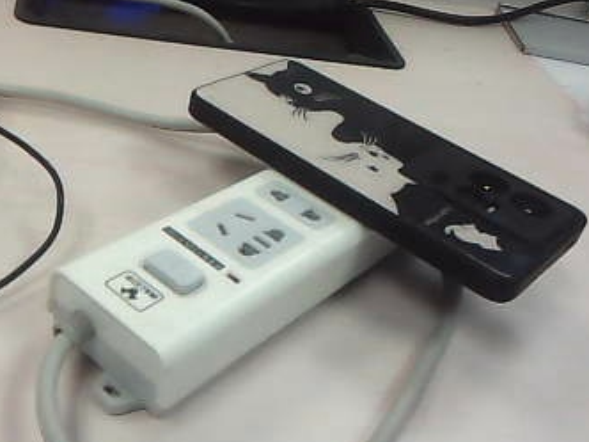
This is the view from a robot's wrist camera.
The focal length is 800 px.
<question>From where the camera stands, is the spot at (306, 371) or the spot at (387, 164) closer? Answer in a sentence.</question>
<answer>The spot at (306, 371) is nearer the lens.</answer>
<question>If I'm looking through this camera, how far away is the spot at (346, 187)? Tell me briefly.</question>
<answer>Approximately 33 cm.</answer>
<question>Tell me how far it is between the spot at (157, 77) and the spot at (93, 52). Tell me briefly.</question>
<answer>5 cm or so.</answer>
<question>Is the spot at (518, 402) located more distant from the camera compared to the spot at (201, 142)?</question>
<answer>nope</answer>
<question>Tell me how far into the scene the spot at (157, 77) sits, measured from the camera. Tell me briefly.</question>
<answer>About 48 cm.</answer>
<question>What is the depth value of the spot at (93, 52)? Tell me briefly.</question>
<answer>Estimated at 49 cm.</answer>
